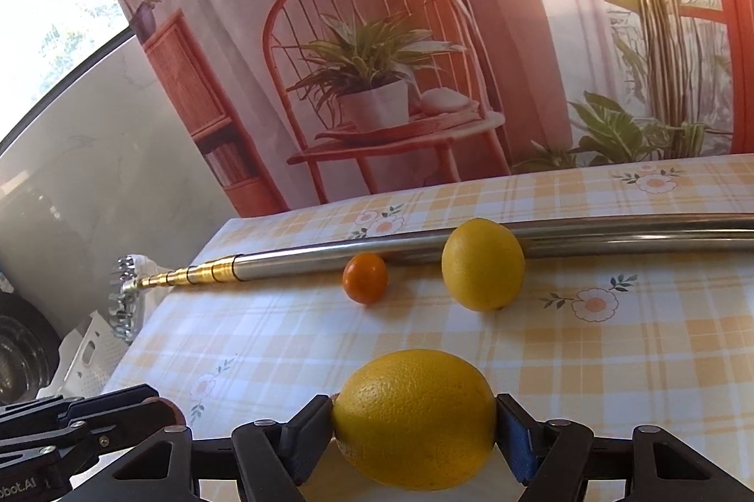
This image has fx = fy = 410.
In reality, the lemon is 0.05 metres wide.
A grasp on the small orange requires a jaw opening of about 0.04 metres.
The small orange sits 0.31 metres from the camera.
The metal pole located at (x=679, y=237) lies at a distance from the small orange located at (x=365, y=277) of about 0.23 metres.
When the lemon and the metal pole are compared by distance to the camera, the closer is the lemon.
